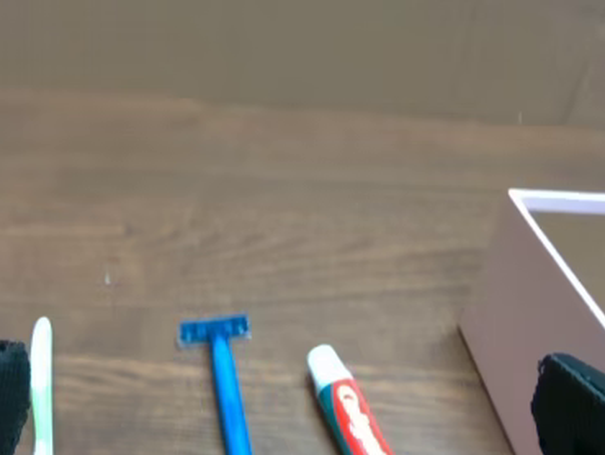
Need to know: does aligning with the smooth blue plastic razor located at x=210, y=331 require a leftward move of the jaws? Yes.
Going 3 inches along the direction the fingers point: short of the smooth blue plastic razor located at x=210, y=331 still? Yes.
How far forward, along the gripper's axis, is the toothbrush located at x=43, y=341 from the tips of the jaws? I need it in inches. 6.1 inches.
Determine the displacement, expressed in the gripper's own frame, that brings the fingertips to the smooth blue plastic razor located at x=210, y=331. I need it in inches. Left: 1.5 inches, down: 5.4 inches, forward: 6.5 inches.
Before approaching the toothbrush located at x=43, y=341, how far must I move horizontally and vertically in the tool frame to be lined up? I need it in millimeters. Left: 131 millimeters, down: 135 millimeters.
